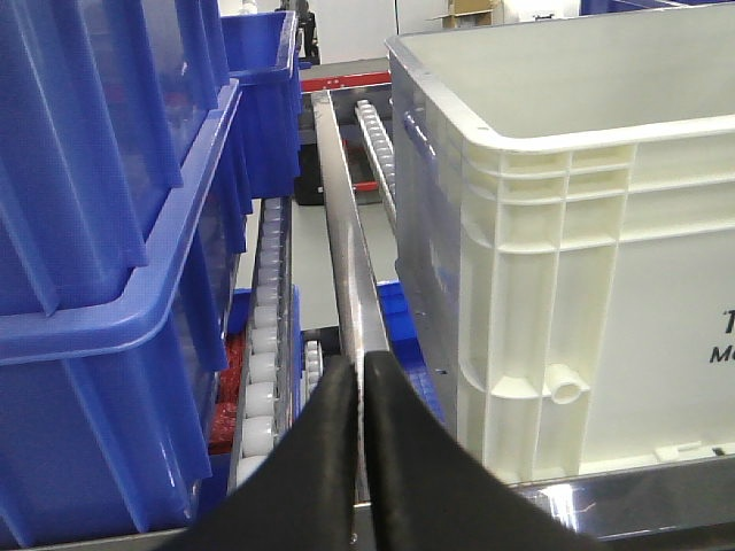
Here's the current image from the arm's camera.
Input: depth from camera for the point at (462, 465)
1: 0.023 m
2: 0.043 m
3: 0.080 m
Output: 3
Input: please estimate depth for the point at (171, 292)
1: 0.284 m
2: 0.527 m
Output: 1
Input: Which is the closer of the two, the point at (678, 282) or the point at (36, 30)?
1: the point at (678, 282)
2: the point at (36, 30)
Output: 2
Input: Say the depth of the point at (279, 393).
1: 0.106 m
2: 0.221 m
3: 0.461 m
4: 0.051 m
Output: 3
